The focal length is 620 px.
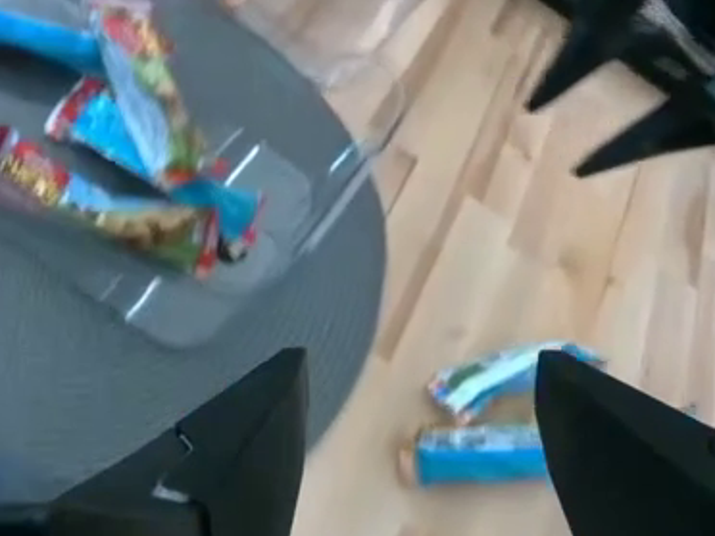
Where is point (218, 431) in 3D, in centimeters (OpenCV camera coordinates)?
(-1.6, 1.9, 7.4)

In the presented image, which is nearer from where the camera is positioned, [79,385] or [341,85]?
[79,385]

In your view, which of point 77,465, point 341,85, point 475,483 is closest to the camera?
point 77,465

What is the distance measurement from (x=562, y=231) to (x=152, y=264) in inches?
12.25

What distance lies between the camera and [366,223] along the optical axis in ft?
1.36

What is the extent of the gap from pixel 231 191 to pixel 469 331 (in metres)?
0.18

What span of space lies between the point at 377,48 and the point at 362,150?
0.10 meters

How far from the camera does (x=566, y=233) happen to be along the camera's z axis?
489 mm

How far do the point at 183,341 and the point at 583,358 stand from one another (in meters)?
0.26

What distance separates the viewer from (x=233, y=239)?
353 millimetres

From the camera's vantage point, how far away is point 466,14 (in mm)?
556

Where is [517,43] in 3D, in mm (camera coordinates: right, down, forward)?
(148, -208, 570)

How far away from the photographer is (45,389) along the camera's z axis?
0.30 metres

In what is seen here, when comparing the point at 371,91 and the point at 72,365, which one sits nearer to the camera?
the point at 72,365

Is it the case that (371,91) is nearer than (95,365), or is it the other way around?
(95,365)

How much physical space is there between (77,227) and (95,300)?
0.128 feet

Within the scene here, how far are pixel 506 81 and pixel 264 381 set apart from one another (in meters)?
0.50

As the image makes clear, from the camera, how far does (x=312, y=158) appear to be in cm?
41.9

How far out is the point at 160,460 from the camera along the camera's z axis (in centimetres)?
6.7

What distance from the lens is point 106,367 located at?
31.4cm

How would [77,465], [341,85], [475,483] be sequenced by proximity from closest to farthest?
[77,465] < [475,483] < [341,85]

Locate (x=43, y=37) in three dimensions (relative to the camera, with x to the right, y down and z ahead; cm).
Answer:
(-17.1, -12.6, 33.9)

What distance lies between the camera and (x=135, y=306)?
331 mm
